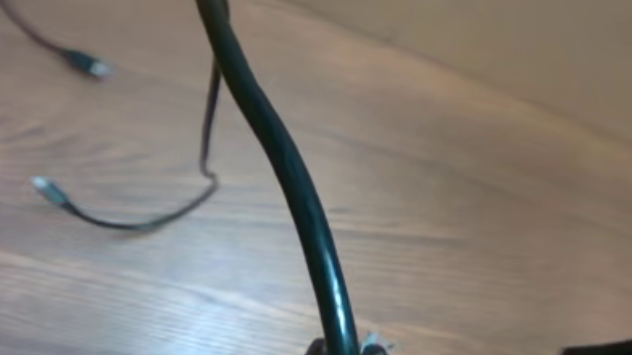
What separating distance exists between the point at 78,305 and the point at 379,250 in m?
0.320

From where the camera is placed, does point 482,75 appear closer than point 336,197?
No

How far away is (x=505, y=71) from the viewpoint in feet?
2.462

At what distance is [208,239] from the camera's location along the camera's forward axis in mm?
551

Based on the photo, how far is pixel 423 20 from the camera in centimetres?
68.0

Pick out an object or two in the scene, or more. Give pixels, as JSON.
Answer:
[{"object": "held cable", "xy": [282, 157]}, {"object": "loose cables", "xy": [137, 226]}]

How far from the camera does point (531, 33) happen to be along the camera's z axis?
2.199ft

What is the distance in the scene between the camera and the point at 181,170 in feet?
1.849

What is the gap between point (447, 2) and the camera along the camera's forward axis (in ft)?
2.122

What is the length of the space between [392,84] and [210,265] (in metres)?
0.344

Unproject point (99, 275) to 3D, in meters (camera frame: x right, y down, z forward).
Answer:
(-0.201, 0.091, 0.503)

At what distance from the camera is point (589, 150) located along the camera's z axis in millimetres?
820

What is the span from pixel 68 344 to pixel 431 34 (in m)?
0.555

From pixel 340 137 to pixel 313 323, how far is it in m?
0.226

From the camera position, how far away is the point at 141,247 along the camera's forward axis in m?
0.525

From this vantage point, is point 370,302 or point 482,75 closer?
point 370,302

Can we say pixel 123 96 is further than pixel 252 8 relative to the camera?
No

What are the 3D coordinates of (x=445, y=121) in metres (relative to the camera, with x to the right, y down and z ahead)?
(0.182, -0.078, 0.722)
